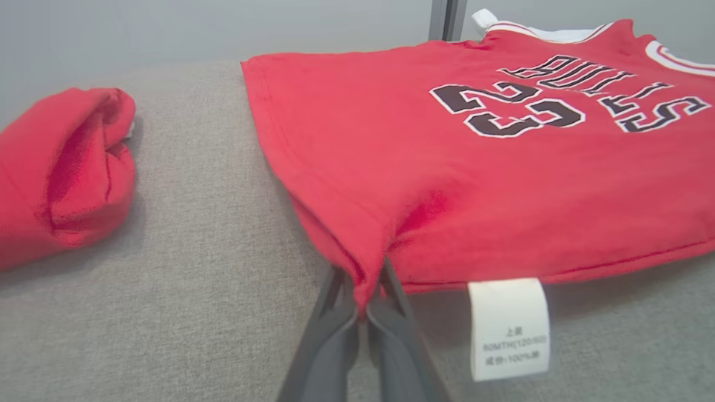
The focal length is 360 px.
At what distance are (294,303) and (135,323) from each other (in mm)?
69

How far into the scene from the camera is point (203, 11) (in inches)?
25.37

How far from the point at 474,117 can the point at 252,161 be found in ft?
0.485

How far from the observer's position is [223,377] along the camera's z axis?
136 millimetres

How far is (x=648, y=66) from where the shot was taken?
31.1 cm

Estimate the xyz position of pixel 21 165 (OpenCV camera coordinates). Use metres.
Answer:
(-0.154, -0.016, 0.165)

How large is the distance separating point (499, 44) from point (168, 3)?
1.819 ft

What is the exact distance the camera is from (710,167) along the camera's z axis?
17.5cm

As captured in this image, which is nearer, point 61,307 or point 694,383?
point 694,383

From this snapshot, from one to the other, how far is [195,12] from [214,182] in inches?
21.97

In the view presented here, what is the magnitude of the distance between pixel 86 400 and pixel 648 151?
0.290 metres

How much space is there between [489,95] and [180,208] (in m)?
0.225

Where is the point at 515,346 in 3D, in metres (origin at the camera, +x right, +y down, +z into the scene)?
(0.047, 0.044, 0.104)

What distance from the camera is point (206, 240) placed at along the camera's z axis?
185 mm

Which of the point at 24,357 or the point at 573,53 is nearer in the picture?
the point at 24,357

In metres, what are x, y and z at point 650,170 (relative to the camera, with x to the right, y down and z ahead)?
(0.145, -0.015, 0.173)

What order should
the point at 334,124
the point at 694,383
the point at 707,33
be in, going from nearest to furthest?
the point at 694,383 < the point at 334,124 < the point at 707,33

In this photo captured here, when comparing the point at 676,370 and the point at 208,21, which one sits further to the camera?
the point at 208,21

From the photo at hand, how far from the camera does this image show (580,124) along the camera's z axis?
0.751ft

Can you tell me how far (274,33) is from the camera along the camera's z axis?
0.677 metres

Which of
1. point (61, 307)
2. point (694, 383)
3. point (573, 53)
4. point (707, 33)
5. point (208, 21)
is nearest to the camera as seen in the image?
point (694, 383)

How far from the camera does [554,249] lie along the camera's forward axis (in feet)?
0.418

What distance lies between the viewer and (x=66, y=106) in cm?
20.8
